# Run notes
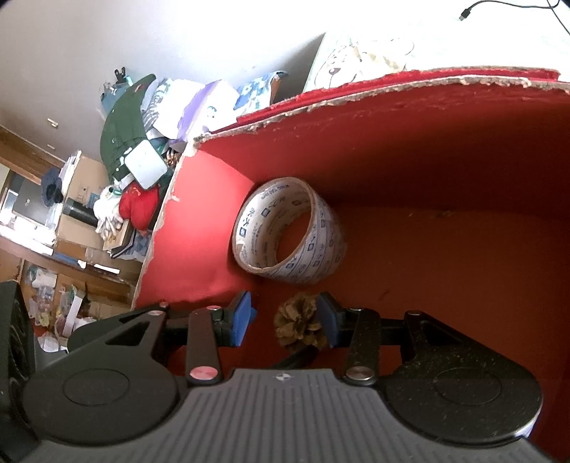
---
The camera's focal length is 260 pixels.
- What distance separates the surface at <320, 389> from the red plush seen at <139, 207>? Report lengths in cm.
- Close to 56.5 cm.
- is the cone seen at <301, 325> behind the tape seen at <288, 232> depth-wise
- Nope.
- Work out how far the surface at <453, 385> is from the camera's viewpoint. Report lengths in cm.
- I'd say 4.5 cm.
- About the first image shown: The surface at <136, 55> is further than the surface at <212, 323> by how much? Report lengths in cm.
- Depth difference is 45.7 cm.
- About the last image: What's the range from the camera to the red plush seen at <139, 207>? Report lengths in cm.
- Roughly 50.8 cm from the viewpoint.
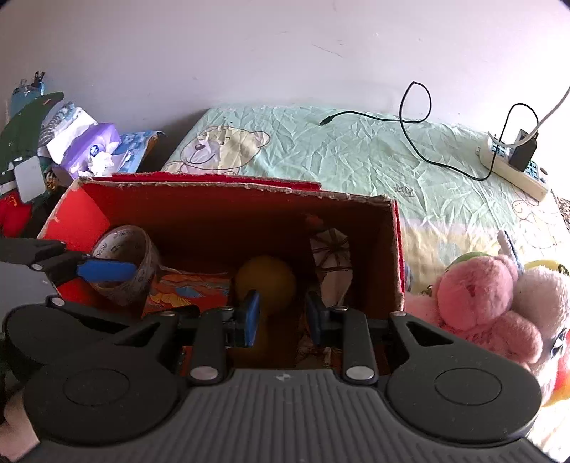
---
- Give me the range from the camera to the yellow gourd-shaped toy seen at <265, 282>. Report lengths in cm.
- Estimated at 22.2 cm.
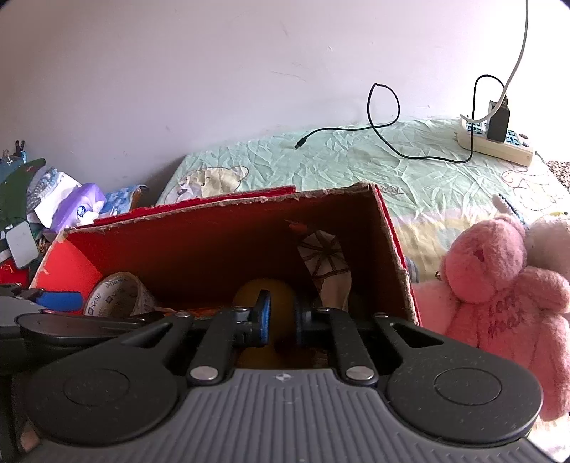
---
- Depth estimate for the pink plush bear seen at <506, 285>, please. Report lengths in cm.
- Close to 12.0 cm.
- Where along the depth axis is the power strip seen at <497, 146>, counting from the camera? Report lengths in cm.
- 35.0 cm, roughly.
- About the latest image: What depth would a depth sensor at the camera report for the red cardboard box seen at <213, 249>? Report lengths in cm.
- Estimated at 21.0 cm.
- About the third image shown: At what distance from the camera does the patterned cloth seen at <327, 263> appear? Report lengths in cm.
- About 19.6 cm from the camera.
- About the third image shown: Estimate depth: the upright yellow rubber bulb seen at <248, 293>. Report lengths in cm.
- Maybe 21.3 cm.
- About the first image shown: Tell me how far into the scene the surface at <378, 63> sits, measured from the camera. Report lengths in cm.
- Estimated at 29.0 cm.
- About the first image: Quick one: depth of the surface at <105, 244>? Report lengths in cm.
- It's about 66.3 cm away.
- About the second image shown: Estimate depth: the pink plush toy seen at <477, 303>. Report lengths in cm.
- Approximately 13.9 cm.
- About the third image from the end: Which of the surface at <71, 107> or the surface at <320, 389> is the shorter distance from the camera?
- The surface at <320, 389>, it seems.
